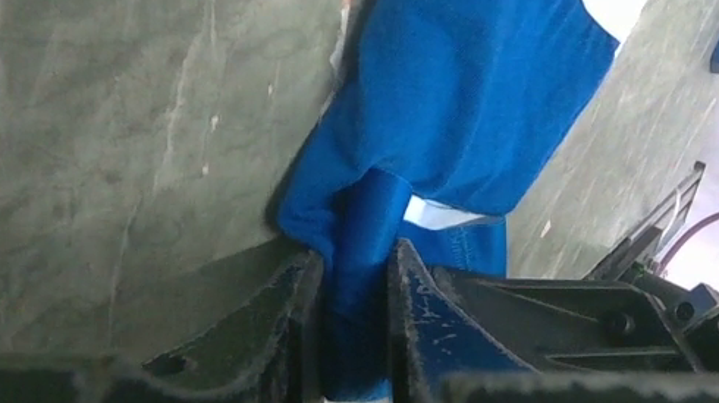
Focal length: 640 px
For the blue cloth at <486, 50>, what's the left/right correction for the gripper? 2.7 cm to the right
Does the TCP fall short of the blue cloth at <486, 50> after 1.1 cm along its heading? yes
